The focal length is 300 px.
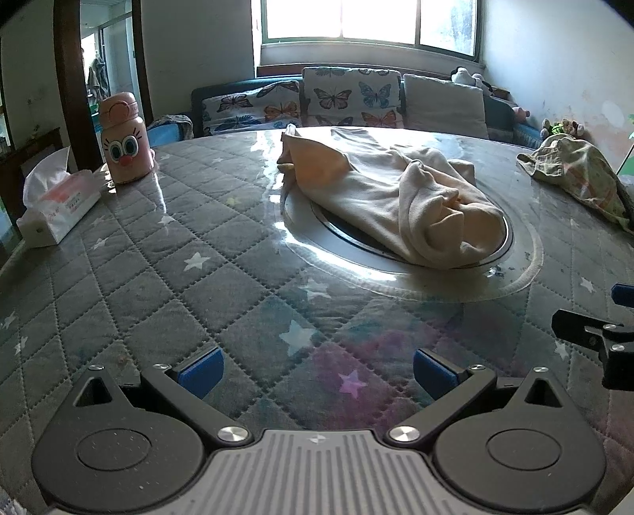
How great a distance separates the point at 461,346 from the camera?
0.164 meters

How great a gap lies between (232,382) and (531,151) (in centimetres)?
83.4

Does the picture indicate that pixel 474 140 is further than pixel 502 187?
Yes

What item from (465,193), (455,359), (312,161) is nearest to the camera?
(455,359)

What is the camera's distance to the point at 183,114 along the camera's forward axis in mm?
1547

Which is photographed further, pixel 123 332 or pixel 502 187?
pixel 502 187

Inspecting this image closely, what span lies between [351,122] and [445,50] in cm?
163.3

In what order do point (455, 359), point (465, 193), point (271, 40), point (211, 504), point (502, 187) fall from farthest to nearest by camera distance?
point (271, 40) > point (502, 187) > point (465, 193) > point (455, 359) > point (211, 504)

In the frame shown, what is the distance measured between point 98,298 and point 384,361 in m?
0.238

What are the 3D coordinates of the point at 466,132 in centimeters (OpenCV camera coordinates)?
(97.4, -95.7, 159.0)

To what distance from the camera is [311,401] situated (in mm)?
140

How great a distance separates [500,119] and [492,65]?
35.94 inches

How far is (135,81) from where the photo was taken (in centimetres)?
259.9

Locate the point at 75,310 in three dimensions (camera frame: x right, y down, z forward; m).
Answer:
(-0.216, 0.030, 0.192)

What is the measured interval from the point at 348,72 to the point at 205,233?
5.635ft

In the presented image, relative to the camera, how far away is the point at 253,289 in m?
0.202

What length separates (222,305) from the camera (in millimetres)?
191

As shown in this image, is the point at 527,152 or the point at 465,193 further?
the point at 527,152

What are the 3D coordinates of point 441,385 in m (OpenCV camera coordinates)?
(0.048, 0.042, 0.101)

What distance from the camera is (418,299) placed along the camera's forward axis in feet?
0.637

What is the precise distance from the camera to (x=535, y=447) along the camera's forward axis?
0.044 metres

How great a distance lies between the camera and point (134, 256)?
245mm

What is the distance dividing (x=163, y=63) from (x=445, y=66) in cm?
237.4
